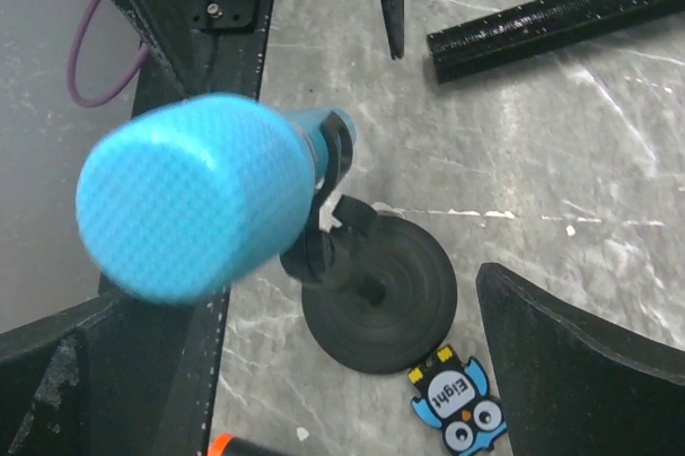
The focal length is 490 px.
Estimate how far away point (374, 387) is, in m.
0.356
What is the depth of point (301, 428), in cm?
36.0
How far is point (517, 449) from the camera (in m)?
0.114
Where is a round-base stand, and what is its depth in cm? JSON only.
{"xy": [377, 321], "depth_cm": 34.8}
